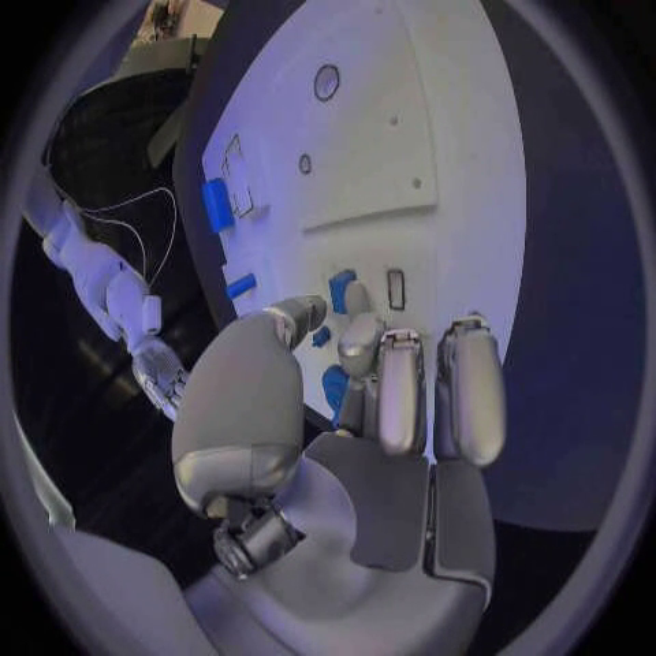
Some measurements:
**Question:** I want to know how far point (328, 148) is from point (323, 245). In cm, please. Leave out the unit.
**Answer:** 6.2

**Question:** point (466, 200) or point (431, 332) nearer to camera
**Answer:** point (466, 200)

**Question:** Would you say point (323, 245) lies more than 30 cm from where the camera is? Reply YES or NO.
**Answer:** NO

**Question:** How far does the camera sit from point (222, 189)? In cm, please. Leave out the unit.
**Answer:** 19.7

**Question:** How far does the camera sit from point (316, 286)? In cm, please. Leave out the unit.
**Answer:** 17.0

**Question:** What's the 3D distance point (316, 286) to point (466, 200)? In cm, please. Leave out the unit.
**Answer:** 13.2

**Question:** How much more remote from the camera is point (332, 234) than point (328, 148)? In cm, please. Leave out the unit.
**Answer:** 3.5

